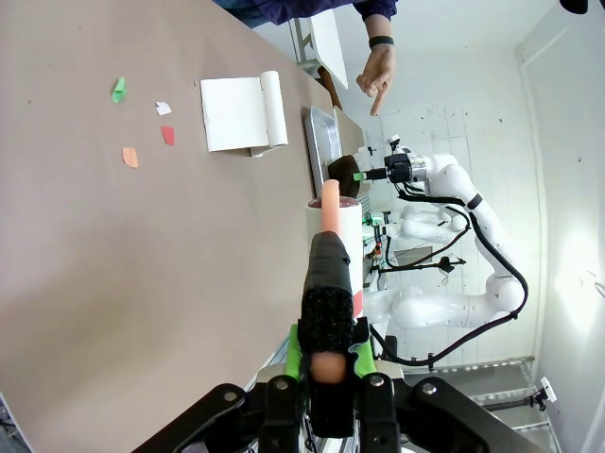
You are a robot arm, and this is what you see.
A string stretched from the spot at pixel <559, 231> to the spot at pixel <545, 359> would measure 1.54 m.
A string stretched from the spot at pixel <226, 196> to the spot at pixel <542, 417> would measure 4.04 m.
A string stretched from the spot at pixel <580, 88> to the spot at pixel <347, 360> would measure 3.30 m.
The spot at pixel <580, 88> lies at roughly 2.04 m from the camera.
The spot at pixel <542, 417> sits 2.67 m from the camera.
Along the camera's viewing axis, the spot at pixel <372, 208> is 3.63 m out.
